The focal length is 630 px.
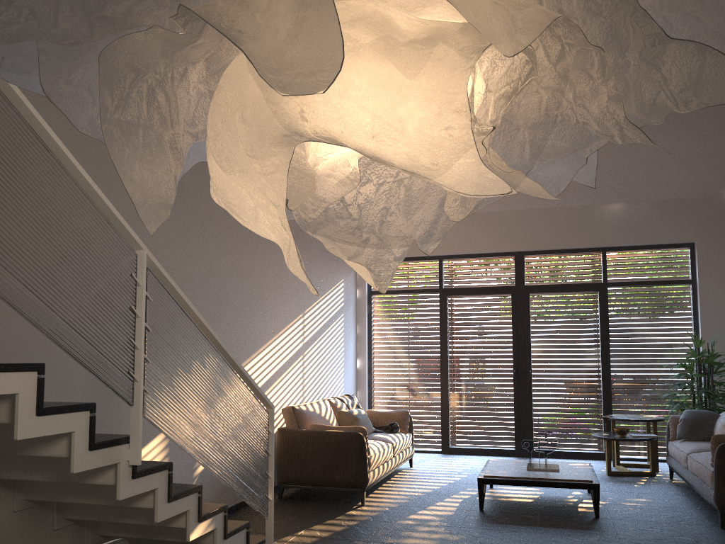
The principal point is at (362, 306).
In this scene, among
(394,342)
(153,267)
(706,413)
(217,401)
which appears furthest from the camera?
(394,342)

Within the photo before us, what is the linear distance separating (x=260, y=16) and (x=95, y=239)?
2.29m

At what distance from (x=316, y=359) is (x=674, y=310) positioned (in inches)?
192

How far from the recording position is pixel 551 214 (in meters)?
8.85

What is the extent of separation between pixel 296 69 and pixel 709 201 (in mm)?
9096

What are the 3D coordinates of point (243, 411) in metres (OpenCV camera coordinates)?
(-0.74, 0.65, 3.88)

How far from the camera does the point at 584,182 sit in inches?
45.8

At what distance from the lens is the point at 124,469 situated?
2859 millimetres

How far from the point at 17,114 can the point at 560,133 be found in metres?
2.05

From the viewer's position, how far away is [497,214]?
9066 mm

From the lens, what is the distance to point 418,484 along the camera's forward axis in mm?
6905

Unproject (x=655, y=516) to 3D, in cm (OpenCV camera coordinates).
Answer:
(255, 183, 547)

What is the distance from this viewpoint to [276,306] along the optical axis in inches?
264

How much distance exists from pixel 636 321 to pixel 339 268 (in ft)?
13.6

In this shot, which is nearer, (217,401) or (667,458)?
(217,401)

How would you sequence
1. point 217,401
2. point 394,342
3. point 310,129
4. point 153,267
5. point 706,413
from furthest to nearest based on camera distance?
point 394,342, point 706,413, point 217,401, point 153,267, point 310,129

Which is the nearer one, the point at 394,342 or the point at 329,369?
the point at 329,369

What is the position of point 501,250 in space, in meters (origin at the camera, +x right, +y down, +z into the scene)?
(2.00, -0.81, 9.00)

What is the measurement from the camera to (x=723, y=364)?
757 cm

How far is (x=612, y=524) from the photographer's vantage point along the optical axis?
5192 millimetres

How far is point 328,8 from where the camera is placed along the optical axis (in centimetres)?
52

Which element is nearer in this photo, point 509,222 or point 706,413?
point 706,413

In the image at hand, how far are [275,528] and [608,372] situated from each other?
17.7 ft
